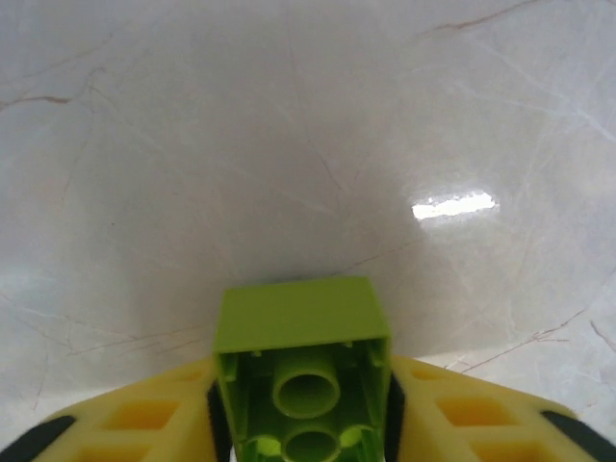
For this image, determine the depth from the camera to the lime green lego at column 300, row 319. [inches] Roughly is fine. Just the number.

3

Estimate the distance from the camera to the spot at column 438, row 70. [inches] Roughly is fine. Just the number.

3

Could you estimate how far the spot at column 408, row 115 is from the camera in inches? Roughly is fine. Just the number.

3

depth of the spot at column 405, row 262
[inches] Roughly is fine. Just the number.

3

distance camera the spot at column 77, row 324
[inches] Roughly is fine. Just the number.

3

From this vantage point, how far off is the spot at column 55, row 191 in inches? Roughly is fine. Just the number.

3

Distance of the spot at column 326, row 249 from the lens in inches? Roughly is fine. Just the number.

3

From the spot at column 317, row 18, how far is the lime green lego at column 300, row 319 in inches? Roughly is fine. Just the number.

2

